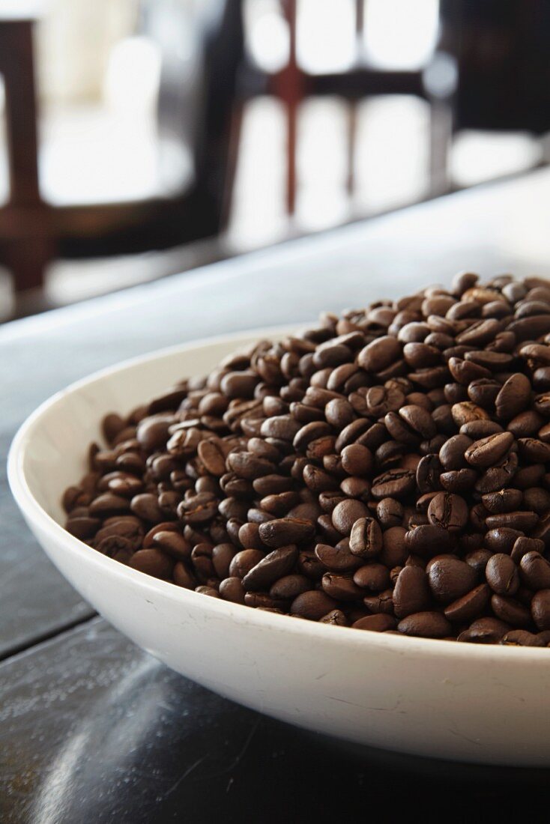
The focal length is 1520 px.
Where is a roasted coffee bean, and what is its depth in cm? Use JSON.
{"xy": [286, 532], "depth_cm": 33.1}
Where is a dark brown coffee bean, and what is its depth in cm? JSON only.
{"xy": [485, 631], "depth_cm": 30.3}
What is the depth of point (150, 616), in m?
0.31
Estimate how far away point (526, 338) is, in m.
0.36
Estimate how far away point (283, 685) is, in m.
0.30
